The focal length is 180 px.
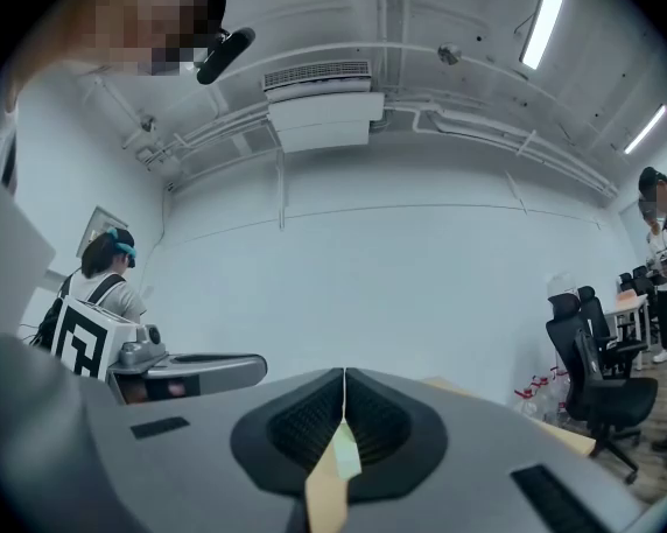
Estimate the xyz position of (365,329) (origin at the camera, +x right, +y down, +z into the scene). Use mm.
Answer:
(225, 444, 1182)

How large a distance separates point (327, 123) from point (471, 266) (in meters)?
1.828

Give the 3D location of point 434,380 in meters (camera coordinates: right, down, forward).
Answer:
(0.654, 0.735, 0.907)

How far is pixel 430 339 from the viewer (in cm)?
109.2

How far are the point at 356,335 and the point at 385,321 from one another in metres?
0.231

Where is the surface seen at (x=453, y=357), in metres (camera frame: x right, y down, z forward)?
(0.865, 0.648, 1.021)

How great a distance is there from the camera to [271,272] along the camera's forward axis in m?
1.439

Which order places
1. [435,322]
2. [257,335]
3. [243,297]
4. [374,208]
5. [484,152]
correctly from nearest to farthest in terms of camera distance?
[435,322] < [257,335] < [243,297] < [374,208] < [484,152]

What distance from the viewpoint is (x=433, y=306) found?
1175 millimetres

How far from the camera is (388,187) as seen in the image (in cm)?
162.1

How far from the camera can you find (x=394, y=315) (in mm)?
1190

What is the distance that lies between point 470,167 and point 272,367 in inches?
114.16

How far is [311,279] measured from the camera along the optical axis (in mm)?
1369

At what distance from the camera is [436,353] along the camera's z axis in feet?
3.445

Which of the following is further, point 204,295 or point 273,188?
point 273,188

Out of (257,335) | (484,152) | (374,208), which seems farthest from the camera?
(484,152)

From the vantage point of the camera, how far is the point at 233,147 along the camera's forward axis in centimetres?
195.3

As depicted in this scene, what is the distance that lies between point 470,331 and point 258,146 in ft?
9.905

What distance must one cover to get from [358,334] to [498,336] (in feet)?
3.762

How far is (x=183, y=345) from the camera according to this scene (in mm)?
1320

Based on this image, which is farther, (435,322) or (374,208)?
(374,208)

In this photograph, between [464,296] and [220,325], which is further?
[220,325]

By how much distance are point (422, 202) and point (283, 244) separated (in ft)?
4.359
